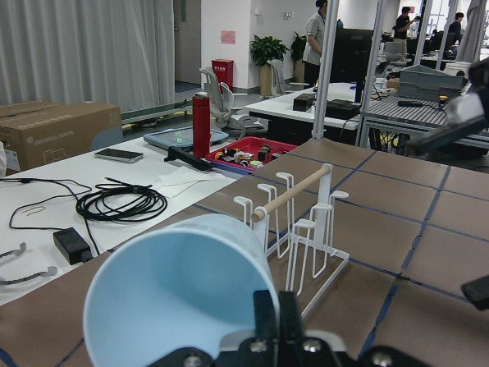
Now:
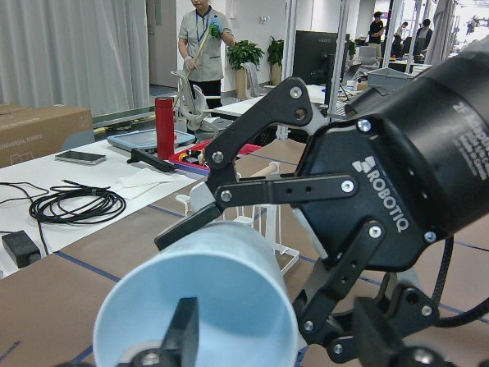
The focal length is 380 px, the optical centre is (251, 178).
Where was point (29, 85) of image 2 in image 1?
[60, 82]
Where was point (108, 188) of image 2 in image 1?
[150, 186]
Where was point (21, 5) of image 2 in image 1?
[53, 3]
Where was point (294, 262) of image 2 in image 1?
[344, 264]
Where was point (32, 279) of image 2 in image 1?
[91, 276]
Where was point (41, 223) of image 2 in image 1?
[87, 220]
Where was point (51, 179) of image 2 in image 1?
[93, 176]
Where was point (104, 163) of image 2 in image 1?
[142, 161]
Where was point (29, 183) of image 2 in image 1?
[73, 180]
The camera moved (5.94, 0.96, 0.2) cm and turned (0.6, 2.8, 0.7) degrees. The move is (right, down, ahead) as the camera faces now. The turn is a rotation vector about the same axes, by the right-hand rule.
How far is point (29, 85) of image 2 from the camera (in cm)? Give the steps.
Same point in image 1: (60, 82)
Lens distortion: small
With the camera's turn undone = (60, 82) rotated by (-0.6, -2.8, -0.7) degrees = (35, 86)
Parallax in x = 35 - 29 = 6 px, too small to triangulate
Depth: about 346.2 cm
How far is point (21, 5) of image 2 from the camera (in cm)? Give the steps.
Same point in image 1: (53, 3)
Lens distortion: small
With the camera's turn undone = (53, 3) rotated by (-0.6, -2.8, -0.7) degrees = (28, 6)
Parallax in x = 28 - 21 = 7 px, too small to triangulate
Depth: about 324.0 cm
